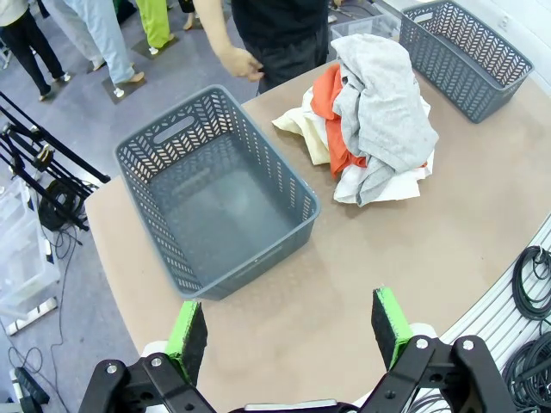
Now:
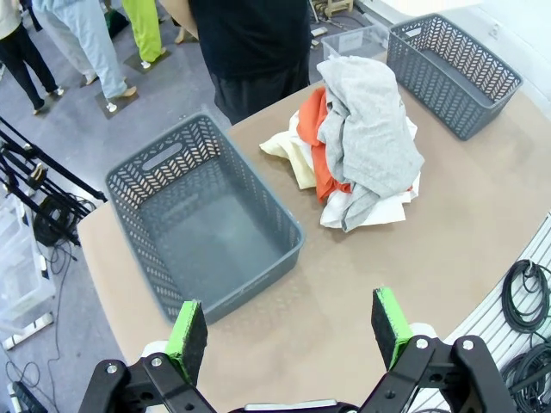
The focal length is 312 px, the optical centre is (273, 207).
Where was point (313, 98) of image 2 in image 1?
[328, 74]
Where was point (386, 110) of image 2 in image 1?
[401, 86]
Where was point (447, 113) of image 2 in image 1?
[459, 95]
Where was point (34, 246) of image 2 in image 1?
[39, 230]
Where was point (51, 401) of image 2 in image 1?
[53, 387]
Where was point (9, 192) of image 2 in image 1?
[15, 174]
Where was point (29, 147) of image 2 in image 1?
[36, 129]
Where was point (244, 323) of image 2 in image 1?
[254, 299]
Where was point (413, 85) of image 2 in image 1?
[425, 68]
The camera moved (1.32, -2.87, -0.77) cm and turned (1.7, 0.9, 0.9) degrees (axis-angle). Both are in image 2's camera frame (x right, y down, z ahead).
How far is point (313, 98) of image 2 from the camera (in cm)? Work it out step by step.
Same point in image 1: (328, 74)
Lens distortion: too large to triangulate
Depth ≈ 53.6 cm
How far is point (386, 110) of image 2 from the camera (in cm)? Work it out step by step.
Same point in image 1: (401, 86)
Lens distortion: too large to triangulate
Depth ≈ 45.9 cm
